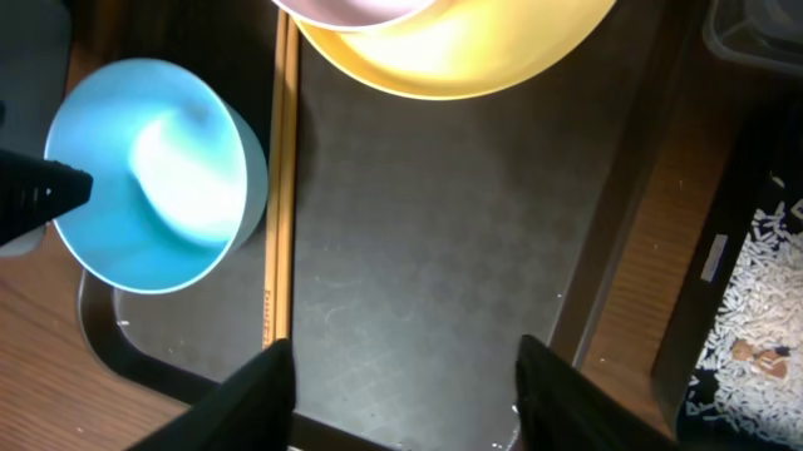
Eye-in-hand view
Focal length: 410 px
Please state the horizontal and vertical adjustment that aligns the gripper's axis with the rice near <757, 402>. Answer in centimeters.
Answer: 18.5cm right and 10.0cm down
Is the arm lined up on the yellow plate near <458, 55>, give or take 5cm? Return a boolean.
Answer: false
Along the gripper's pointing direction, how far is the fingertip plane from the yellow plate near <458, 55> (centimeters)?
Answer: 16.4cm
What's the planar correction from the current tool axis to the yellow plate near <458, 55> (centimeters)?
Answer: 3.2cm right and 6.3cm up
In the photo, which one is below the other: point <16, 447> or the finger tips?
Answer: point <16, 447>
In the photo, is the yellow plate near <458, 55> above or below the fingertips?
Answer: above
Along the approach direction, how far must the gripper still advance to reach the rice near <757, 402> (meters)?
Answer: 0.081m
